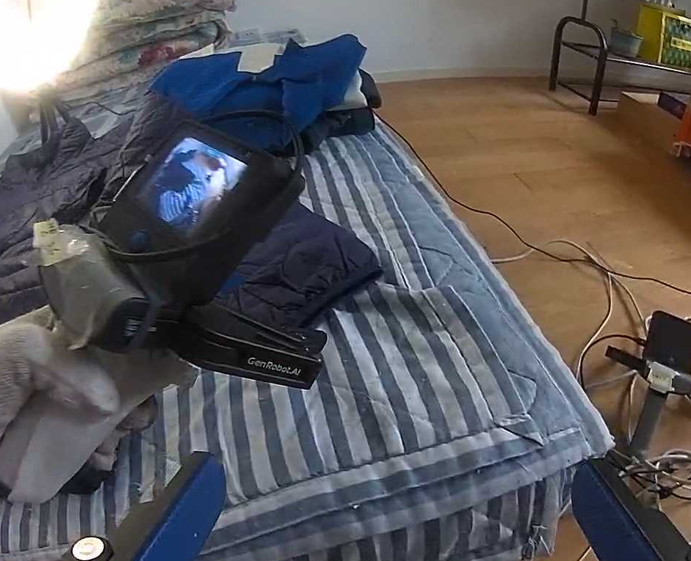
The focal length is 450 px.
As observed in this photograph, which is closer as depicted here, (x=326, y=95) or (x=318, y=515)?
(x=318, y=515)

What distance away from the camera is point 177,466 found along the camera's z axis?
0.261 metres

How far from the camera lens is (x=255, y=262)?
14.77 inches

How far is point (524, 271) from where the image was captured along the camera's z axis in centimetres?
86.0

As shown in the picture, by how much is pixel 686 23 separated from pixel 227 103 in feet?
7.221

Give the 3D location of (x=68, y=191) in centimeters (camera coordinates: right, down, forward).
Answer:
(-41.3, -14.2, 56.8)

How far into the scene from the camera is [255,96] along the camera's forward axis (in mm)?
559

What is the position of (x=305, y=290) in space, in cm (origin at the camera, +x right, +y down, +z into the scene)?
(-3.1, 0.8, 35.0)

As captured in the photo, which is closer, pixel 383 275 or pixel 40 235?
pixel 40 235

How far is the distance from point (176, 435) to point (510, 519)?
0.230m

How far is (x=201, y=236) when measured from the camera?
0.185 m

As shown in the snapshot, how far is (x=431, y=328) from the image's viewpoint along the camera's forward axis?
330 mm

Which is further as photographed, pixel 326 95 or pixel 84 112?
pixel 84 112

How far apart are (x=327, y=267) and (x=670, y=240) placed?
3.235 feet

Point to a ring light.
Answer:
[31, 14]

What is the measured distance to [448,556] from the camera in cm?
23.9

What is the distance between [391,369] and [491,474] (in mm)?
101

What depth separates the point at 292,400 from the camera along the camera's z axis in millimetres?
292
